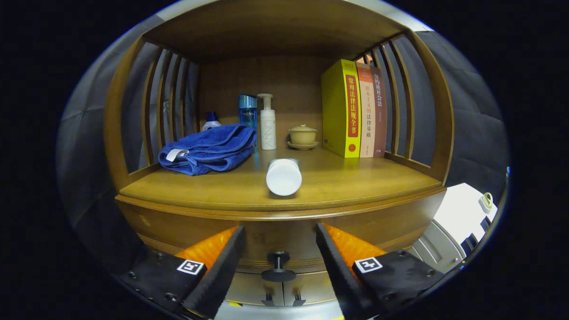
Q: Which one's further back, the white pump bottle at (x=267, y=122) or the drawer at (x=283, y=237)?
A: Probably the white pump bottle.
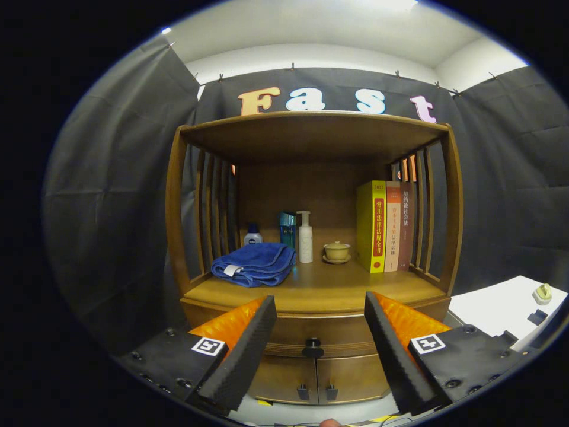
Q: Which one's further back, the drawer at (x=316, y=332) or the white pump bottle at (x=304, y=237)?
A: Probably the white pump bottle.
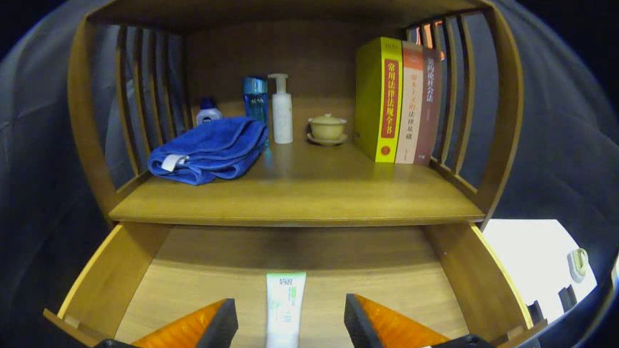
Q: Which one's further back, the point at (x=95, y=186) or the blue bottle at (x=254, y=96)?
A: Probably the blue bottle at (x=254, y=96).
